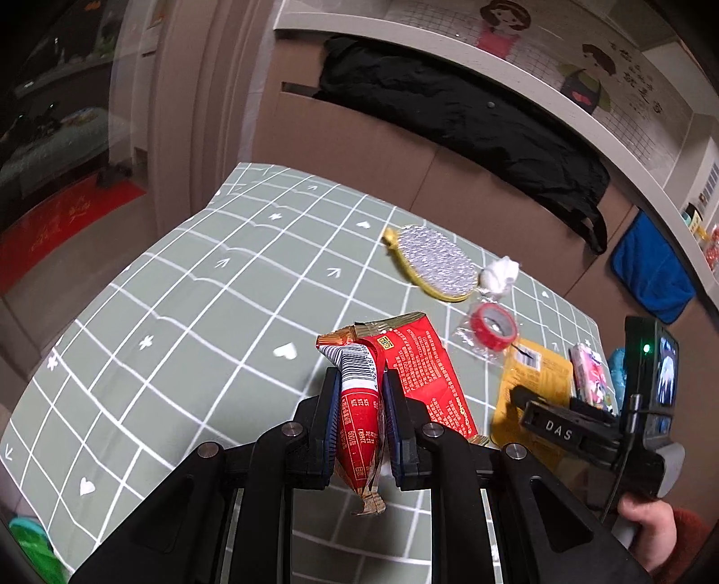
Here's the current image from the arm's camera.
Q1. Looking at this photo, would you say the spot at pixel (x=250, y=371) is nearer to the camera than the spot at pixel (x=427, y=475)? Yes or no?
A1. no

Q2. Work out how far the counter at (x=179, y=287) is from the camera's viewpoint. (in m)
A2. The counter at (x=179, y=287) sits about 0.192 m away.

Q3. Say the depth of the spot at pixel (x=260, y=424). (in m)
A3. Its depth is about 0.147 m.

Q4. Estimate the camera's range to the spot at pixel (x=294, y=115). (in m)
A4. Maybe 0.577 m.

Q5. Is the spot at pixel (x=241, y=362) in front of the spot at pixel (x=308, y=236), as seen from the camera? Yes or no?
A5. yes

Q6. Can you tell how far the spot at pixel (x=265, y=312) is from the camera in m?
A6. I'd estimate 0.203 m.

